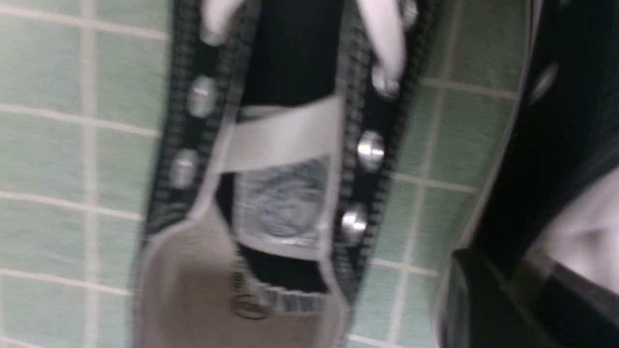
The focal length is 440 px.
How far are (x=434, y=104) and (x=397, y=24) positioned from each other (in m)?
0.074

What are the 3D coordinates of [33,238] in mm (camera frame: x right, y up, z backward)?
(-138, -27, -213)

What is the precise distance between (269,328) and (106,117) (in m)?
0.116

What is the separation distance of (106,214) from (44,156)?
3.8 centimetres

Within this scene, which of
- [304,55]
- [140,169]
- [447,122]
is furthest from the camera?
[140,169]

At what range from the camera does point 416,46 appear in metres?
0.113

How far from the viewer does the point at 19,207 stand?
21.0 cm

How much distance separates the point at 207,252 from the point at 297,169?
0.092m

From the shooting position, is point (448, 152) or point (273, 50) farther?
point (448, 152)

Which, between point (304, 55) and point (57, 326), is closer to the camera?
point (304, 55)

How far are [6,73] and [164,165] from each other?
135 mm

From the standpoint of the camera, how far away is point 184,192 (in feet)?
0.366

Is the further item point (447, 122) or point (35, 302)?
point (35, 302)

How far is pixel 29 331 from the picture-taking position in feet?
0.748

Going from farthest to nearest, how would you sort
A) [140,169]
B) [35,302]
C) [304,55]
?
[35,302]
[140,169]
[304,55]

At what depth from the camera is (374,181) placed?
0.358ft

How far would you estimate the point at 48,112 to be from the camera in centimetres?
19.6

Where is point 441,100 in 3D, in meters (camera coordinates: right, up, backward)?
(0.048, 0.032, -0.172)

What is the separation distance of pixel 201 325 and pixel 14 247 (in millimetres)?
109

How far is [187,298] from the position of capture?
0.600ft

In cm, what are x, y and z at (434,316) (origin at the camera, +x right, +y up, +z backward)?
(5.1, -6.0, -19.7)

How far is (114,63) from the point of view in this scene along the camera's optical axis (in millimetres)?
184

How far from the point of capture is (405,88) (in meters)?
0.111
